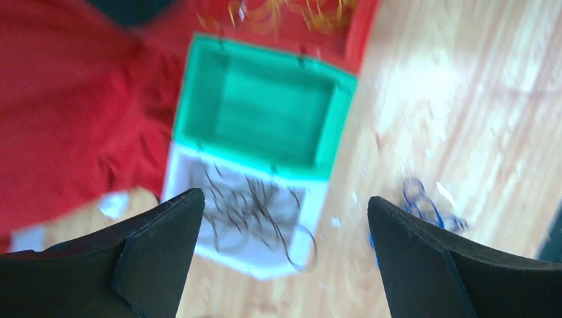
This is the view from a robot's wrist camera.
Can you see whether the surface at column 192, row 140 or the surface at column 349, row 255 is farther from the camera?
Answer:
The surface at column 349, row 255.
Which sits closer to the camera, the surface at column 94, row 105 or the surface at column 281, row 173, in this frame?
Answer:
The surface at column 281, row 173.
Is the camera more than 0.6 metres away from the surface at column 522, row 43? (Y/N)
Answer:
N.
